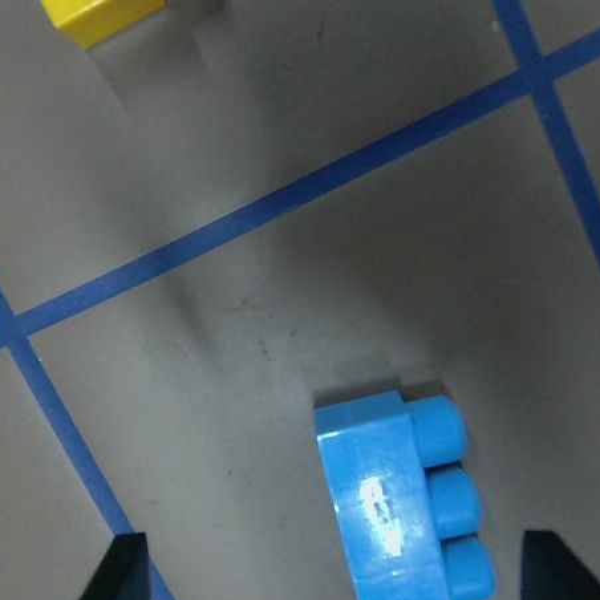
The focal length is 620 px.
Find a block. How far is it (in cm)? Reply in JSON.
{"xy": [421, 564], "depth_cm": 24.3}
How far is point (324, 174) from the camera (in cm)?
24.4
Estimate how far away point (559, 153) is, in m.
0.241
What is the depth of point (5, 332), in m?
0.258
